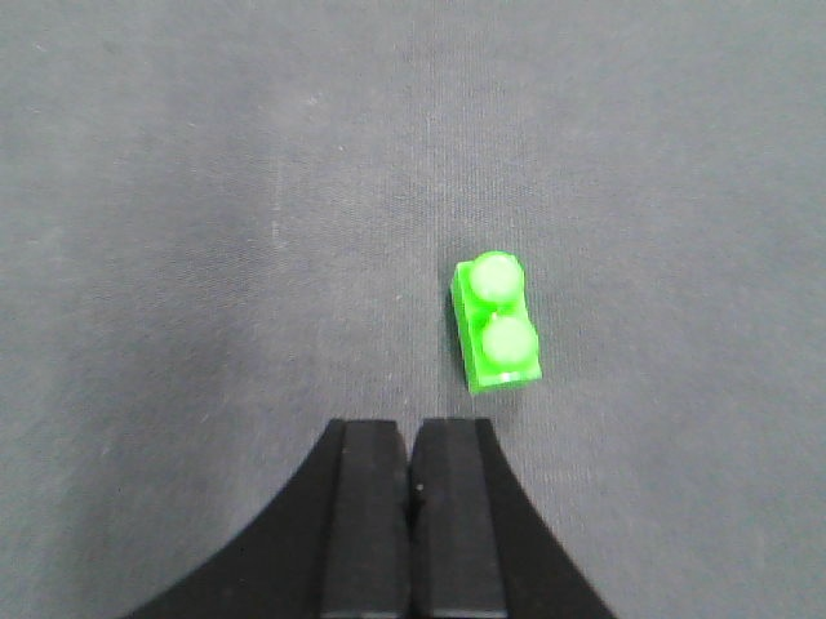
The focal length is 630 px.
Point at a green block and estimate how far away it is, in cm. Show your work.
Location: (497, 334)
Edge pixels: (483, 254), (507, 386)
Apparent size = √((507 − 483)² + (386 − 254)²) = 134 px
Physical size ≈ 6.4 cm
Distance from the camera = focal length × physical size / apparent size = 630 × 6.4 / 134 = 30.1 cm
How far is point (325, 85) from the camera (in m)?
0.392
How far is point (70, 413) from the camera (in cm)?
32.2
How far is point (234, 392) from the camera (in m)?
0.329
